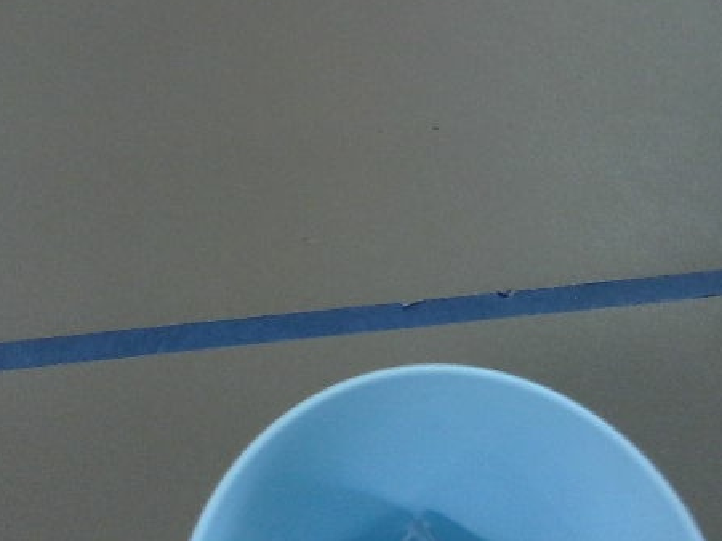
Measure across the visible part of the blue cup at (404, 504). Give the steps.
Actual size ≈ 10.0 cm
Edge pixels: (207, 504), (682, 504)
Apparent size = 682 - 207 = 475 px
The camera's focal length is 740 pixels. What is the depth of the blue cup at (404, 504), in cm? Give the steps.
Distance = focal length · actual size / apparent size = 740 · 10.0 / 475 = 15.6 cm
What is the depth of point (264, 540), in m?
0.16
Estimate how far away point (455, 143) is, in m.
0.28
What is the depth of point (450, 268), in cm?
24.3
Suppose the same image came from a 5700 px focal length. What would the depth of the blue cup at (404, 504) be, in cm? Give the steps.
Distance = focal length · actual size / apparent size = 5700 · 10.0 / 475 = 120.0 cm
